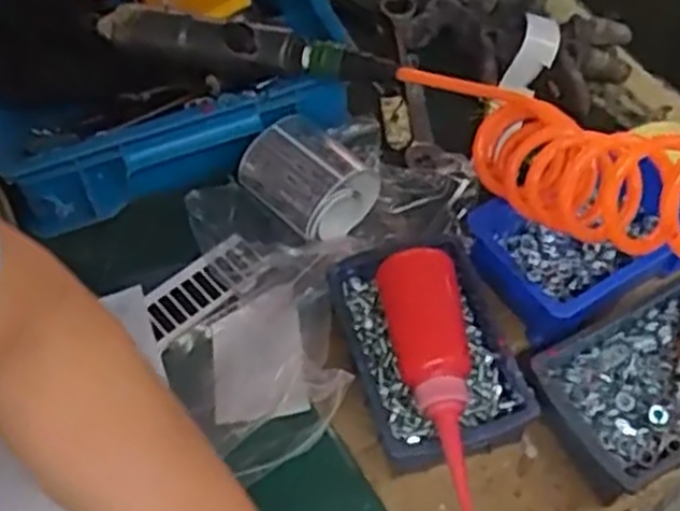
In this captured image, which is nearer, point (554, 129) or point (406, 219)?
point (554, 129)

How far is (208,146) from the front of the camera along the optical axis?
626 mm

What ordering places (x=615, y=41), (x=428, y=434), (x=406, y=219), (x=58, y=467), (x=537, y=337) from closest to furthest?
(x=58, y=467), (x=428, y=434), (x=537, y=337), (x=406, y=219), (x=615, y=41)

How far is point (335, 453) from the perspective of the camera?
1.754 ft

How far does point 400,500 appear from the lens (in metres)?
0.512

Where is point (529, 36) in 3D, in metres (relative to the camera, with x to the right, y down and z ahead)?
(0.155, -0.180, 0.691)

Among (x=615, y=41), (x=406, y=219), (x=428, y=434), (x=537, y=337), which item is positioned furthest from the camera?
(x=615, y=41)

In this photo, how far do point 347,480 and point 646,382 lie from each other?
19.6cm

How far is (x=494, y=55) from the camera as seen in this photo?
2.359 feet

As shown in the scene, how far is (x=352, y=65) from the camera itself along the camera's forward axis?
59.3cm

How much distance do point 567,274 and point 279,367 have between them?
8.32 inches

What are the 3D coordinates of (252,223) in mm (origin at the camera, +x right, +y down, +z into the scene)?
(-65, -24, 622)

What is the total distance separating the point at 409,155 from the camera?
2.229ft

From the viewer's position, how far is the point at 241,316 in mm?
594

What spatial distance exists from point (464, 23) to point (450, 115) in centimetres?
8.8

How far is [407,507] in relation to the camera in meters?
0.510

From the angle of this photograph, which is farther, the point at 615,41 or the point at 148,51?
the point at 615,41

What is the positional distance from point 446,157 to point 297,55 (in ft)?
0.451

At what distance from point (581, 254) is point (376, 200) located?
0.151m

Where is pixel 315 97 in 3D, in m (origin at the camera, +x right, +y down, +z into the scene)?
(-0.019, -0.118, 0.626)

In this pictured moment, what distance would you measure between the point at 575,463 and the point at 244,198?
29.3cm

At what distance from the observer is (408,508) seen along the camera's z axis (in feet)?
1.670

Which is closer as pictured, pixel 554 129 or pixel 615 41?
pixel 554 129
